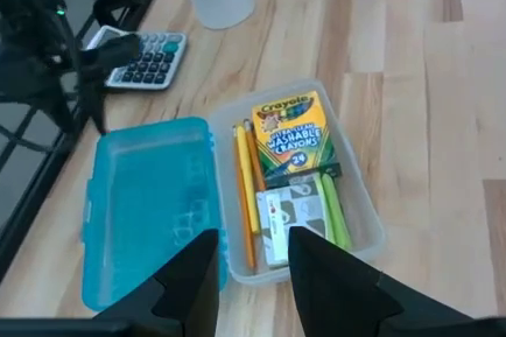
With a tolerance of 50 mm, is the gripper pointed at the green-blue crayon packet at pixel column 295, row 138? (Y/N)
N
How far is the green-white block at pixel column 292, row 215 in front of your fingers, counting only the gripper's forward direction?
223 mm
What's the along-axis gap between the gripper tips and the green-blue crayon packet at pixel column 295, row 138?
277 mm
Along the line the hand is pointing, how far ahead of the fingertips does the green pen at pixel column 338, row 212 lie?
219 mm
